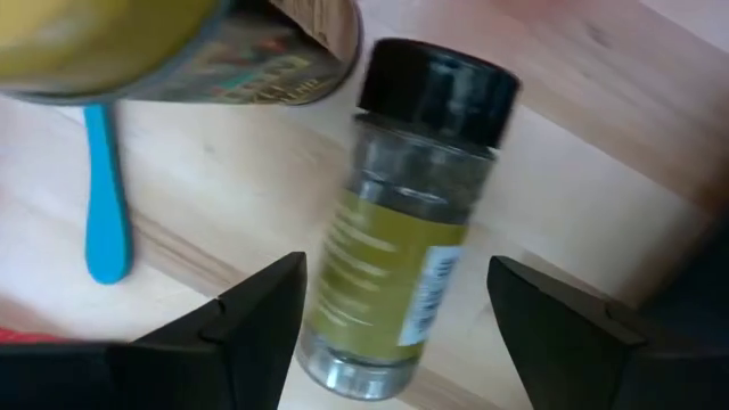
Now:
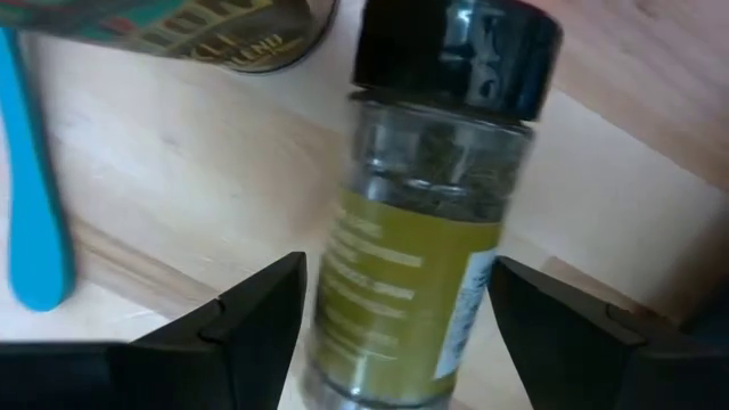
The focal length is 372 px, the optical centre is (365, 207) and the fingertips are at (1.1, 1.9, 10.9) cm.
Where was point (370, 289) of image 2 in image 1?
[355, 266]
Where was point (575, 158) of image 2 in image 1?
[546, 167]
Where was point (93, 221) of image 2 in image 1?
[149, 213]
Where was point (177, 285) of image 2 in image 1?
[211, 267]
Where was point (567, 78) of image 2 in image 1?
[535, 98]
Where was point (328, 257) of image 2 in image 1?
[327, 241]
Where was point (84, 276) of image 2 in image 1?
[140, 257]
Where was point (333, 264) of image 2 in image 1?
[330, 246]
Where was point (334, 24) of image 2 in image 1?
[356, 67]
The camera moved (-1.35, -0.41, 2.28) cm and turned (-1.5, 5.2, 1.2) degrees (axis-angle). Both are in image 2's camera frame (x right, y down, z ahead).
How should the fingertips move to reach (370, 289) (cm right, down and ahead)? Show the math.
Match in image 1: (355, 266)
Lens distortion: small
With the camera's turn undone = (355, 266) rotated by (1.5, -5.2, -1.2) degrees = (322, 257)
Parallax in x = 322 - 370 = -48 px
Pixels from centre = 322 - 365 = -43 px
Depth = (focal length * move right - pixels from centre * move ahead) / parallax = (372 * (-1.35) - (-43) * 2.28) / (-48) = (-502.2 - (-98.04)) / (-48) = -404.16 / (-48) = 8.4 cm
Right of the camera = (x - centre x) * depth / focal length = (370 - 365) * 8.4 / 372 = 0.1 cm
Down from the camera = (y - centre y) * depth / focal length = (289 - 207) * 8.4 / 372 = 1.9 cm
From the fingertips = (right, down, depth) - fingertips = (0.1, 1.9, 8.4) - (1.1, 1.9, 10.9) = (-1.0, 0.0, -2.5) cm
Is that point where the fingertips would close? yes
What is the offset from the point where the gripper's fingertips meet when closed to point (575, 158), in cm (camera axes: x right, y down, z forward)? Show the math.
Match in image 1: (546, 167)
Lens distortion: small
With the camera's turn undone = (546, 167) rotated by (1.5, -5.2, -1.2) degrees = (505, 156)
Parallax in x = 505 - 575 = -70 px
Pixels from centre = 505 - 365 = 140 px
Depth = (focal length * move right - pixels from centre * move ahead) / parallax = (372 * (-1.35) - 140 * 2.28) / (-70) = (-502.2 - 319.2) / (-70) = -821.4 / (-70) = 11.7 cm
Right of the camera = (x - centre x) * depth / focal length = (575 - 365) * 11.7 / 372 = 6.6 cm
Down from the camera = (y - centre y) * depth / focal length = (158 - 207) * 11.7 / 372 = -1.5 cm
From the fingertips = (right, down, depth) - fingertips = (6.6, -1.5, 11.7) - (1.1, 1.9, 10.9) = (5.5, -3.4, 0.8) cm
Is that point where the fingertips would close? no
